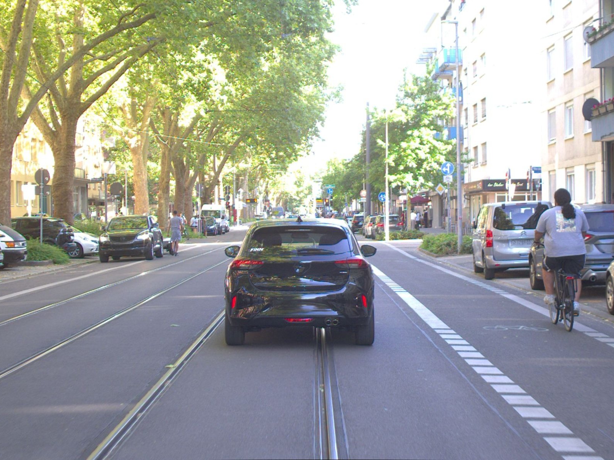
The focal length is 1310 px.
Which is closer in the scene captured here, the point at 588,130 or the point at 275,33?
the point at 275,33

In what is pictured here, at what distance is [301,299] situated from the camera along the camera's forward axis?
1400cm

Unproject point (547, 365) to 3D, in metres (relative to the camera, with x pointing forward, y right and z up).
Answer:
(13.76, 2.52, -1.41)

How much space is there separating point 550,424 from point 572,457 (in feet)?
4.14

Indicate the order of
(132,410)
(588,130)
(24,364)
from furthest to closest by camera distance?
1. (588,130)
2. (24,364)
3. (132,410)

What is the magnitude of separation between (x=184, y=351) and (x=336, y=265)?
1.99 metres

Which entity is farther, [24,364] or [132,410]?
[24,364]

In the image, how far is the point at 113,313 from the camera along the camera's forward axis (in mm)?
20244

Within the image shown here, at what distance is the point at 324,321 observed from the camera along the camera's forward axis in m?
14.0

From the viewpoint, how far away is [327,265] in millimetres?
14072

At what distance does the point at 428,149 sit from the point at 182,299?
56.2 m

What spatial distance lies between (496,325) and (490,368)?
5.18 meters

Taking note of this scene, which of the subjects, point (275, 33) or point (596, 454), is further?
point (275, 33)

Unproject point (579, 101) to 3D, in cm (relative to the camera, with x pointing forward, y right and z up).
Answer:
(5502, 1144, 536)

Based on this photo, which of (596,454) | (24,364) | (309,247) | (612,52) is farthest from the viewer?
(612,52)

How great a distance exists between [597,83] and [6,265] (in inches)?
1009

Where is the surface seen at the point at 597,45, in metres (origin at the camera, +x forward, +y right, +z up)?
(51.42, 11.39, 7.19)

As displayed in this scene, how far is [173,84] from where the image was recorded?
75.7 meters

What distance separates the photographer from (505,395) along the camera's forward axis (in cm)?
1136

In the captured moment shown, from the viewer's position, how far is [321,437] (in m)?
9.01

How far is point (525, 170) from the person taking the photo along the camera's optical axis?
79070mm

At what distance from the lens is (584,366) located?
13.6 m

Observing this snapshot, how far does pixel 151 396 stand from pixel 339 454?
3.05 m
